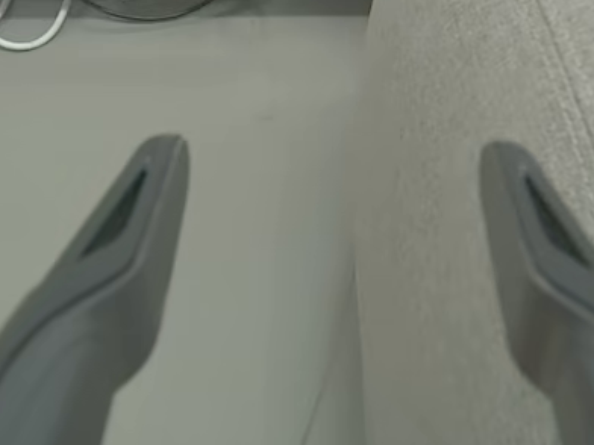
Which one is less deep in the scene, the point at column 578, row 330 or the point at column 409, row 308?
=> the point at column 578, row 330
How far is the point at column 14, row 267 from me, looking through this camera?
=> 0.562 meters
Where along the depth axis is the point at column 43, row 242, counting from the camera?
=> 0.574 meters
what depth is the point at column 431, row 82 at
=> 0.270 meters
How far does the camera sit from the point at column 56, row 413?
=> 0.071 meters
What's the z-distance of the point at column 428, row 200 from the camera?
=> 0.255 meters
